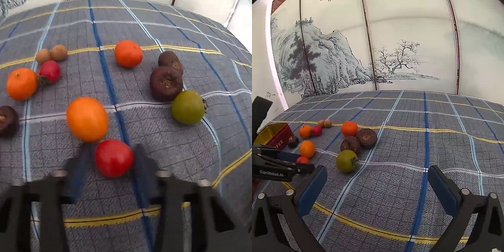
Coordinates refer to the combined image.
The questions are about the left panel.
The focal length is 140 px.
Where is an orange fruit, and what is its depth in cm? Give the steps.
Pixel: (87, 118)
Edges: (87, 96), (87, 142)
Apparent size = 142 - 96 = 46 px
Actual size ≈ 3.8 cm
Distance = focal length * actual size / apparent size = 140 * 3.8 / 46 = 11.6 cm
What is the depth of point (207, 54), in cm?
23.3
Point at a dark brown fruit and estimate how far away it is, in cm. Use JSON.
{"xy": [4, 121], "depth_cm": 11.2}
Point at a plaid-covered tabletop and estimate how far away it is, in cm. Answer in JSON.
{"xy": [155, 138], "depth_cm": 13.4}
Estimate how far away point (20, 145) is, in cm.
12.2
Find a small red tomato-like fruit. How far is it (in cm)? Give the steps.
Pixel: (114, 158)
Edges: (94, 158), (133, 158)
Apparent size = 133 - 94 = 39 px
Actual size ≈ 3.0 cm
Distance = focal length * actual size / apparent size = 140 * 3.0 / 39 = 10.8 cm
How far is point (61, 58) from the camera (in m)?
0.178
